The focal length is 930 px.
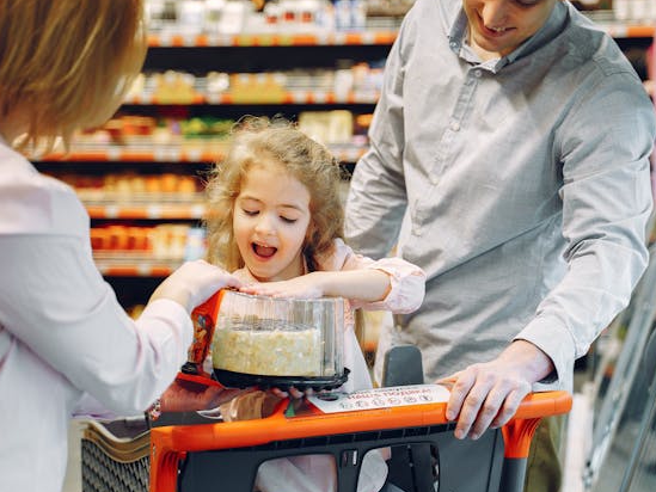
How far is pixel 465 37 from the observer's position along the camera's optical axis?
2.28 m

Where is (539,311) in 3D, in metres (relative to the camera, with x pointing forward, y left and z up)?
(1.82, -0.42, -0.13)

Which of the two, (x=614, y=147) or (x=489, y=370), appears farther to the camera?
(x=614, y=147)

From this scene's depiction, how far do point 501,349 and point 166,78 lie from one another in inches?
180

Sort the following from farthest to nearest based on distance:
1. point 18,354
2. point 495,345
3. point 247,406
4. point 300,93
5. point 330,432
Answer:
point 300,93, point 495,345, point 247,406, point 330,432, point 18,354

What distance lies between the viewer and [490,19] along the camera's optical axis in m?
1.99

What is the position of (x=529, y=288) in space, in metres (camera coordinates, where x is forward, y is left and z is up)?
(2.16, -0.47, -0.10)

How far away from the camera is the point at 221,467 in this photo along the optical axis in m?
1.52

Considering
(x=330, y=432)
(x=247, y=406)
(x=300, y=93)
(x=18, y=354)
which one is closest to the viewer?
(x=18, y=354)

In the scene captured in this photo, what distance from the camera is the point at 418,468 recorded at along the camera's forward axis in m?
1.87

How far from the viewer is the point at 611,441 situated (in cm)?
391

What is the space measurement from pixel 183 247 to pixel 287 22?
5.53 ft

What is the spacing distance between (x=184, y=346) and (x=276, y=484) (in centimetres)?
45

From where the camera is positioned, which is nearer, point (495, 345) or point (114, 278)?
point (495, 345)

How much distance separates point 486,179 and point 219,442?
983 mm

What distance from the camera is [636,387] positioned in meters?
3.66

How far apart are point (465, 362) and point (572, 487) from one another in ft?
8.61

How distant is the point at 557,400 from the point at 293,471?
1.65 feet

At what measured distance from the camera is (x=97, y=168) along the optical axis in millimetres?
6847

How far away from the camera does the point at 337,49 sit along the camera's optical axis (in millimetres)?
6389

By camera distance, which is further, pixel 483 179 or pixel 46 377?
pixel 483 179

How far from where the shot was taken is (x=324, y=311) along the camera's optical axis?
5.38ft

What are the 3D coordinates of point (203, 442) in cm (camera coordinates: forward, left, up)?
(145, 19, -31)
